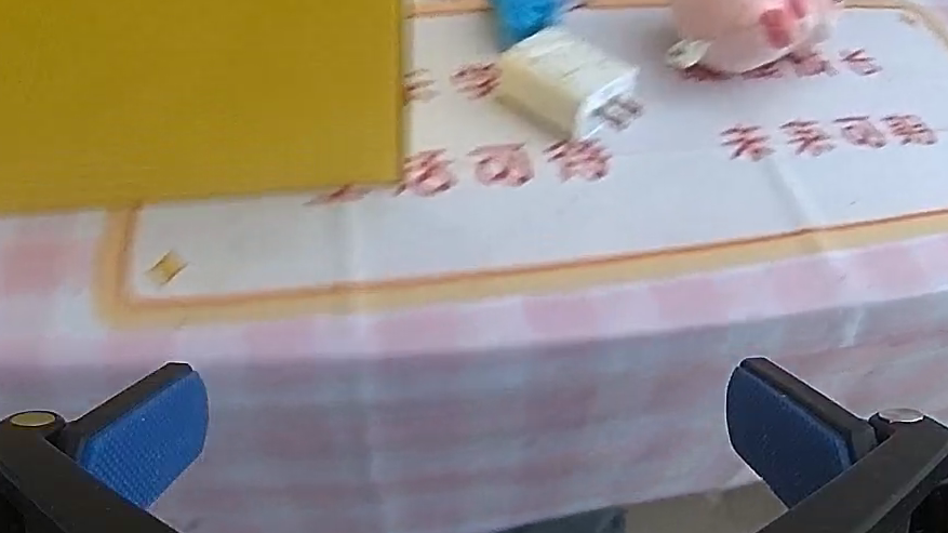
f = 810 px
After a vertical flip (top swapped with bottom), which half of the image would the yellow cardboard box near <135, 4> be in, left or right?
left
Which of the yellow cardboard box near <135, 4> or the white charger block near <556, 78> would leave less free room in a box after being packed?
the yellow cardboard box
